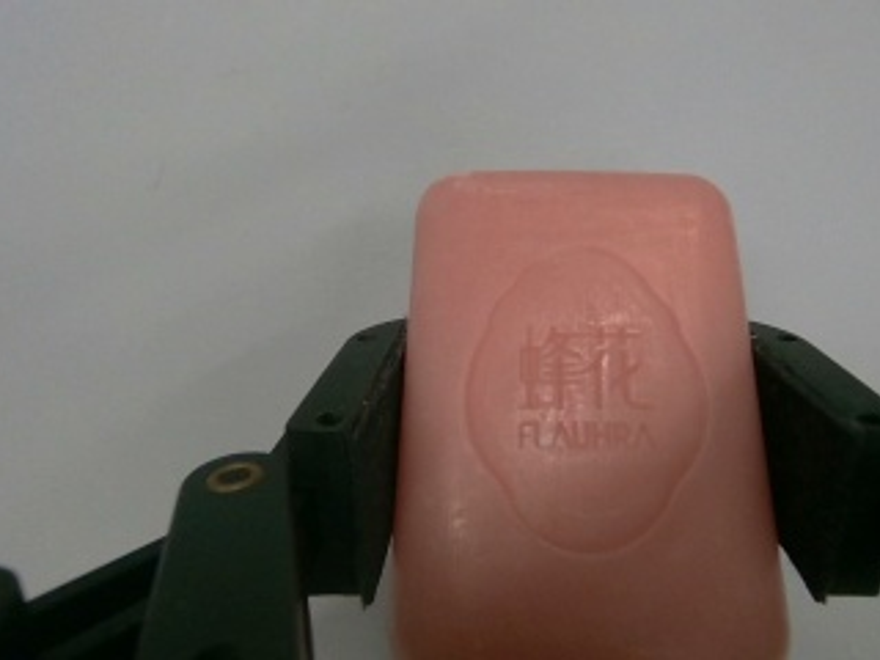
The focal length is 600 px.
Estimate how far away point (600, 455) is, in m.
0.078
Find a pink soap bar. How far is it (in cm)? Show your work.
Location: (584, 413)
Edge pixels: (405, 416), (757, 416)
Size in pixels = 757 - 405 = 352 px
True size ≈ 4.8 cm
Depth = focal length × true size / size in pixels = 600 × 4.8 / 352 = 8.2 cm
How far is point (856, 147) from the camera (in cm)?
15.1
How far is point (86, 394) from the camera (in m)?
0.118
